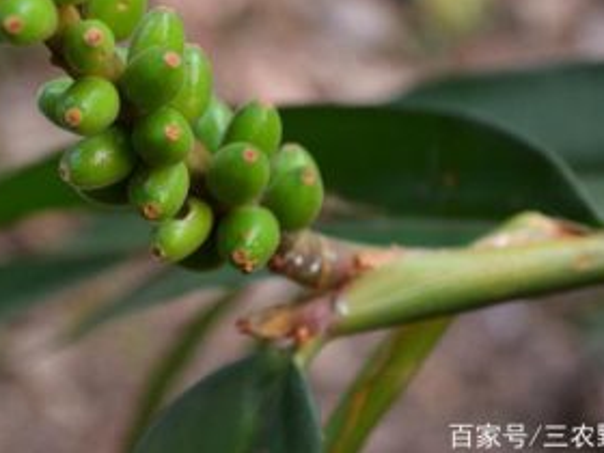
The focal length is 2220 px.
depth reading for the round green fruit at (195, 85) (millimeters) = 323
the round green fruit at (195, 85) overall length (millimeters) = 11
